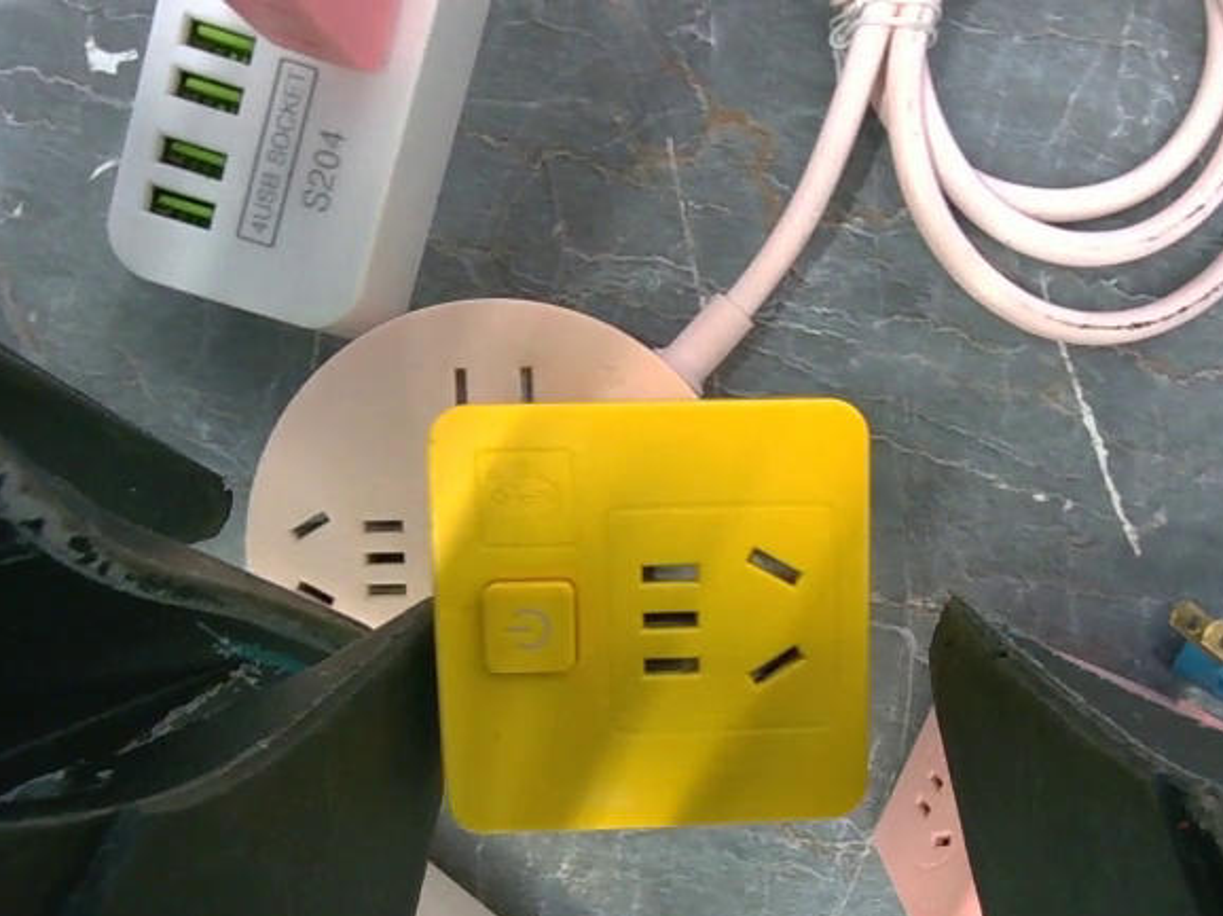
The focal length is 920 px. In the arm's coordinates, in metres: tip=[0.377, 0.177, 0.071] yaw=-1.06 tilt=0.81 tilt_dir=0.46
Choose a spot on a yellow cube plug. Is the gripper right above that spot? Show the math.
Yellow cube plug: at (650, 614)
Spot straight below the gripper: (696, 613)
Error right in the image ≈ -0.007 m
Error up in the image ≈ 0.005 m
Image right, in the arm's axes = (cos(yaw), sin(yaw)) = (cos(-1.06), sin(-1.06)) = (0.489, -0.872)
Image up, in the arm's axes = (-sin(yaw), cos(yaw)) = (0.872, 0.489)
Move = error right × image right + error up × image up = -0.007 × (0.489, -0.872) + 0.005 × (0.872, 0.489) = (0.001, 0.009) m
Target = tip + move = (0.377, 0.177) + (0.001, 0.009) = (0.378, 0.186) m
Length of the move = √(0.001² + 0.009²) = 0.009 m
Lined up (within 0.02 m)? 0.009 < 0.02, so yes
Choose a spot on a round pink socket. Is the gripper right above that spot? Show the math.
Round pink socket: at (343, 422)
Spot straight below the gripper: (696, 613)
Error right in the image ≈ -0.067 m
Error up in the image ≈ 0.032 m
Image right, in the arm's axes = (cos(yaw), sin(yaw)) = (cos(-1.06), sin(-1.06)) = (0.489, -0.872)
Image up, in the arm's axes = (-sin(yaw), cos(yaw)) = (0.872, 0.489)
Move = error right × image right + error up × image up = -0.067 × (0.489, -0.872) + 0.032 × (0.872, 0.489) = (-0.005, 0.074) m
Target = tip + move = (0.377, 0.177) + (-0.005, 0.074) = (0.372, 0.251) m
Length of the move = √((-0.005)² + 0.074²) = 0.074 m
Lined up (within 0.02 m)? 0.074 ≥ 0.02, so no
